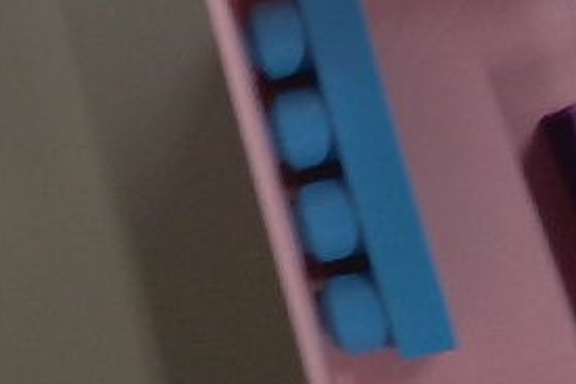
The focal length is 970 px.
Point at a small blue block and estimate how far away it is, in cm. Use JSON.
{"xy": [299, 117], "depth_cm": 32.7}
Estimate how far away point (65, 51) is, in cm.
35.7
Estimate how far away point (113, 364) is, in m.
0.35
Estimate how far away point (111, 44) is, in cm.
35.5
